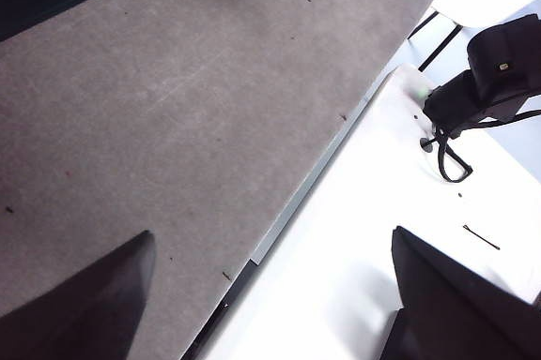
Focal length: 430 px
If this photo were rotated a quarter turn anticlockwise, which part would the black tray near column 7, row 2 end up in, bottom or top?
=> bottom
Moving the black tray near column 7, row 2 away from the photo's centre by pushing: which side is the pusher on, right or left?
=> right
